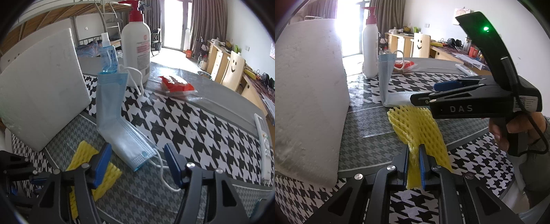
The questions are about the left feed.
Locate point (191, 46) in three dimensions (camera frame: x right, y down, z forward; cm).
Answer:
(166.5, -220.8, 243.1)

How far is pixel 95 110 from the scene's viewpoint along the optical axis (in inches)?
7.76

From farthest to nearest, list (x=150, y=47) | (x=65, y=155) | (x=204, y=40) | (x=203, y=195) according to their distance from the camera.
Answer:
(x=204, y=40) > (x=150, y=47) > (x=65, y=155) > (x=203, y=195)

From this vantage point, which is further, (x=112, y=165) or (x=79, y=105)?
(x=79, y=105)

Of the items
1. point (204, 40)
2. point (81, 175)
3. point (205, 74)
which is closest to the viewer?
point (81, 175)

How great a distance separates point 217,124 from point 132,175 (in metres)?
0.178

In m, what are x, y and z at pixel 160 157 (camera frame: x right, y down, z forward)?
(0.030, 0.053, 0.128)

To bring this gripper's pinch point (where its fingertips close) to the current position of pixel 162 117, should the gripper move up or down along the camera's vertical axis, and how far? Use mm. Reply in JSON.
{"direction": "up", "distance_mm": 36}

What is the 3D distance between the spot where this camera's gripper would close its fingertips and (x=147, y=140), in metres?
0.026

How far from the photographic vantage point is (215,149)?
13.1 centimetres

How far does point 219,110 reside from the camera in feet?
0.603

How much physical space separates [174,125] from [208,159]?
0.082 metres

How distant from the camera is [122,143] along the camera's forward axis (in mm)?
134

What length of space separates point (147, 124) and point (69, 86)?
0.486 feet

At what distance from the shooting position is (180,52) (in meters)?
2.820

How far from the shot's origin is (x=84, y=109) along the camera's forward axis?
0.200 meters

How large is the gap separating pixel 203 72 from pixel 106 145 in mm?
1747

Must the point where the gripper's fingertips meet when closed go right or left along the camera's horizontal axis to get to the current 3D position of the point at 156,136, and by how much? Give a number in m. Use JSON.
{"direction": "right", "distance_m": 0.028}

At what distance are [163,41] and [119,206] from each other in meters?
3.998

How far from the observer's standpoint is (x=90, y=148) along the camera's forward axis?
4.93 inches

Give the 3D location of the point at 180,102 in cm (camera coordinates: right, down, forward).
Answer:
(8.8, -3.1, 20.1)

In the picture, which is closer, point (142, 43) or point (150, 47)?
point (142, 43)

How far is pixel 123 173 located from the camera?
12.3 centimetres

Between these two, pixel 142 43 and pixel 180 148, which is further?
pixel 142 43

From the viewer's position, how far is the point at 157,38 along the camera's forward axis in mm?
2357

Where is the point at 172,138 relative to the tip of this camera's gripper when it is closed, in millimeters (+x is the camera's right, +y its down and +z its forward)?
(51, -5, 23)

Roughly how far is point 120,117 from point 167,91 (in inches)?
4.04
